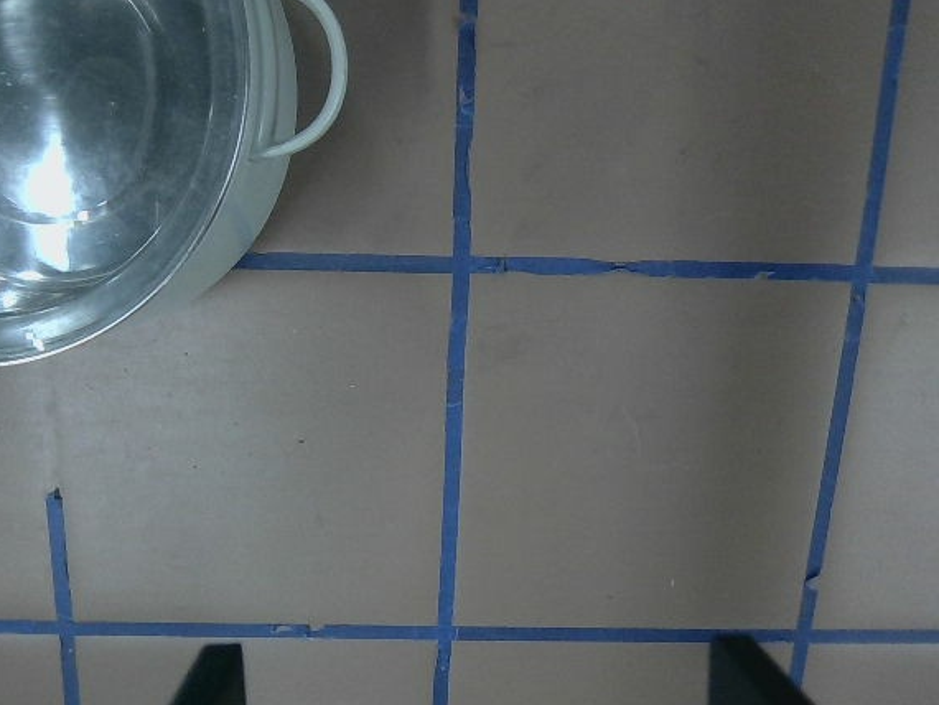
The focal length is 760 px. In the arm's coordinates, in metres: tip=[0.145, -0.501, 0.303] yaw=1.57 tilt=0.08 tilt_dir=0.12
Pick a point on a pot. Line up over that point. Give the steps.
Pot: pixel (241, 213)
Spot straight below the gripper: (432, 389)
Gap right in the image ≈ -0.087 m
Gap up in the image ≈ 0.101 m
Image right, in the arm's axes = (cos(yaw), sin(yaw)) = (cos(1.57), sin(1.57)) = (0.001, 1.000)
Image up, in the arm's axes = (-sin(yaw), cos(yaw)) = (-1.000, 0.001)
Move = gap right × image right + gap up × image up = -0.087 × (0.001, 1.000) + 0.101 × (-1.000, 0.001) = (-0.101, -0.087) m
Target = tip + move = (0.145, -0.501) + (-0.101, -0.087) = (0.044, -0.588) m
Length of the move = √((-0.101)² + (-0.087)²) = 0.133 m
Lined up before moving (within 0.02 m)? 0.133 ≥ 0.02, so no
